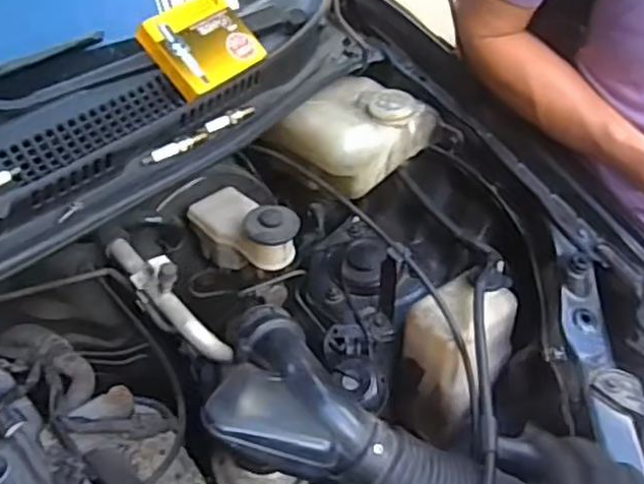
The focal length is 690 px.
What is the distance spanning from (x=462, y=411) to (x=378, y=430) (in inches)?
8.61

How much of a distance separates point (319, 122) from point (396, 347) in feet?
0.946

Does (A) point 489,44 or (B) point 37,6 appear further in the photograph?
(B) point 37,6

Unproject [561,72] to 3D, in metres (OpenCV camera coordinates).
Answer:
(0.259, -0.184, 0.737)

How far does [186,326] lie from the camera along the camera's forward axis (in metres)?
0.653

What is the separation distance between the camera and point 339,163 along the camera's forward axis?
0.816 metres

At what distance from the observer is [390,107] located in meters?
0.826

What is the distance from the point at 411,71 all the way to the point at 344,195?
0.606ft

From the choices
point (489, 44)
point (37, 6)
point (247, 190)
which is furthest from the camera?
point (37, 6)

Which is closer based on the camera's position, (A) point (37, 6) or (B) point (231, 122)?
(B) point (231, 122)

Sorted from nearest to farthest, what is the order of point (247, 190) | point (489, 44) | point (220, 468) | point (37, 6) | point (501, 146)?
point (220, 468) → point (489, 44) → point (501, 146) → point (247, 190) → point (37, 6)

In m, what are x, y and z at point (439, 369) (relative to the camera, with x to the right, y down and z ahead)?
(0.133, 0.143, 0.784)

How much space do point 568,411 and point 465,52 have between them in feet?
1.321

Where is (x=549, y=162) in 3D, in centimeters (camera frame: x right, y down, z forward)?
(26.8, -9.5, 80.6)

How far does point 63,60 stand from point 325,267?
1.321 ft

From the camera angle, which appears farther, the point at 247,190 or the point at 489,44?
the point at 247,190

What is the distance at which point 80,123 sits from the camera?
2.258 feet

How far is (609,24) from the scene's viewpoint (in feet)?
2.206

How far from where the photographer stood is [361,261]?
88.7 cm

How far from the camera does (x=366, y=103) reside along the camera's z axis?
831 mm

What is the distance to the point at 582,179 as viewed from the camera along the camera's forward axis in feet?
2.583

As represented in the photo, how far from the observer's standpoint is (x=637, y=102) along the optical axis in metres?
0.724

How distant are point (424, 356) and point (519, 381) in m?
0.132
